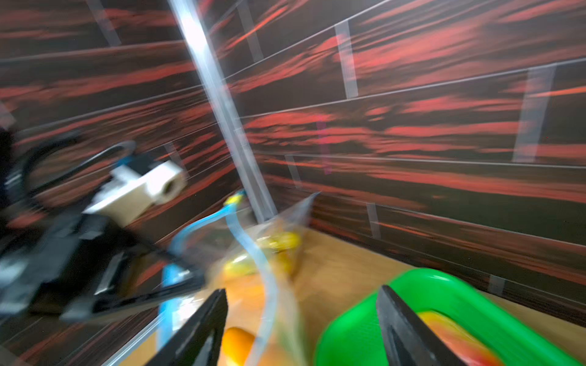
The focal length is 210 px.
1. Give me the range from the camera to the spot at pixel column 415, row 212. [inches] Digits only.
16.4
2. How much extra distance from the camera does the spot at pixel column 149, row 121 have compared with the spot at pixel column 136, row 168, in inches? Digits only.
13.2
3. Okay, the spot at pixel column 414, row 287 versus the spot at pixel column 145, row 123: which one's closer to the camera?
spot at pixel column 414, row 287
4. Could you check which is nearer to the camera, the spot at pixel column 349, row 66 or the spot at pixel column 220, row 176?
spot at pixel column 349, row 66
5. Compute the norm of the vector from the spot at pixel column 349, row 66 to the spot at pixel column 145, row 123. [inches] Digits only.
20.9
